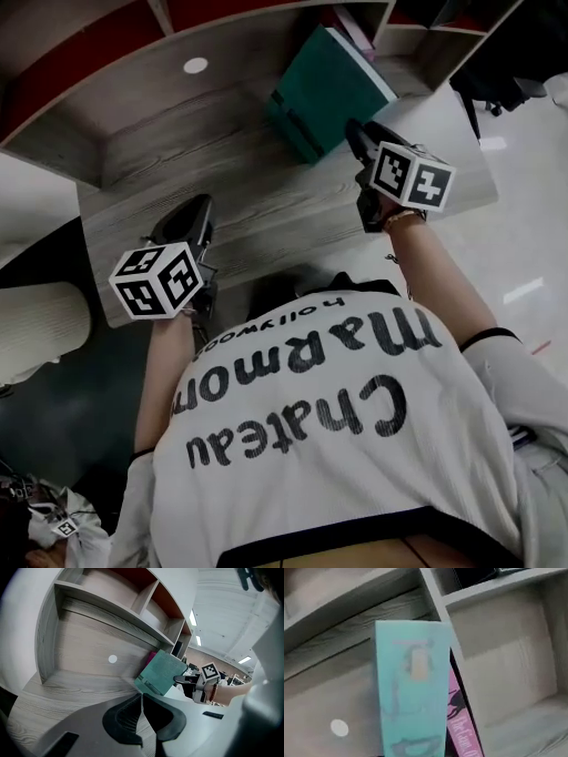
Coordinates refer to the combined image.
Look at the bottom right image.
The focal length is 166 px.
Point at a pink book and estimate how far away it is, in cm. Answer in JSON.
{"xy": [465, 729], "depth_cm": 19.5}
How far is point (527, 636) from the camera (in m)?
0.317
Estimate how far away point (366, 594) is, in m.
0.227
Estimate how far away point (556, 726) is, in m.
0.256
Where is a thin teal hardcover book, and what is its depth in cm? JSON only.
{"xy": [412, 707], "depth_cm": 7.0}
